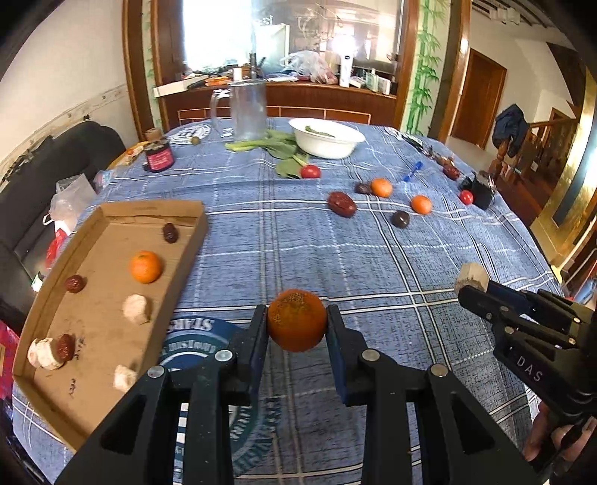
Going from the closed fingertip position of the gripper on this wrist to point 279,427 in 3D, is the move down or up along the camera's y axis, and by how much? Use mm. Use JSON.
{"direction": "down", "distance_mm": 98}

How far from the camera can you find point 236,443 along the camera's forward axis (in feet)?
0.41

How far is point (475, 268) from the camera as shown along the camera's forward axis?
146 mm

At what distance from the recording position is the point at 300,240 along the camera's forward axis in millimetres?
270

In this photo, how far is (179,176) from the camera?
14.52 inches

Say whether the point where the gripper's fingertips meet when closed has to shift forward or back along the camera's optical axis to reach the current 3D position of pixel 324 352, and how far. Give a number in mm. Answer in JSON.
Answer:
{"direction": "forward", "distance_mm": 50}

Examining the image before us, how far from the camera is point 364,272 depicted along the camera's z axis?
242mm

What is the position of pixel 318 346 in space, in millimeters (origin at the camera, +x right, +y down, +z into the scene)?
(18, 82, 185)

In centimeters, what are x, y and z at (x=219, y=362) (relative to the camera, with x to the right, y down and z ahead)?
(-2.9, 4.1, 7.4)

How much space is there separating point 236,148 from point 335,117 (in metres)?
0.65

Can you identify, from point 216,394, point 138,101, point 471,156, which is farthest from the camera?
point 471,156

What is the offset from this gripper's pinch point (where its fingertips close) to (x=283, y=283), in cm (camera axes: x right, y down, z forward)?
(-1.4, -0.2, 9.8)

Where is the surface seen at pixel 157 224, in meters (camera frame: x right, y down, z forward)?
(-0.196, -0.038, 0.276)

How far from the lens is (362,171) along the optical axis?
1.297ft

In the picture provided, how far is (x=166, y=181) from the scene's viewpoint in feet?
1.16

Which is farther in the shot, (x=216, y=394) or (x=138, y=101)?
(x=138, y=101)

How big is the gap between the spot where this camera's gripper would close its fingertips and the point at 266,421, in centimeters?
9.8

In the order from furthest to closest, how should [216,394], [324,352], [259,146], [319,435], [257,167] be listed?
[259,146] > [257,167] > [324,352] > [319,435] > [216,394]

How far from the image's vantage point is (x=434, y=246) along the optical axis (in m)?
0.28

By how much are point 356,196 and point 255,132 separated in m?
0.27

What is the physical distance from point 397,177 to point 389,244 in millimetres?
197

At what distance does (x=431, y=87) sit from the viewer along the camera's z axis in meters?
0.77

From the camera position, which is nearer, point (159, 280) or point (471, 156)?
point (159, 280)

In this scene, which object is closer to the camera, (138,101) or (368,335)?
(368,335)

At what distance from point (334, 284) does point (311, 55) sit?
1030mm

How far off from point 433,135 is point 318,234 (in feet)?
3.56

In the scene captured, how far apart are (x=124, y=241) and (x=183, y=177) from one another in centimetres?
16.9
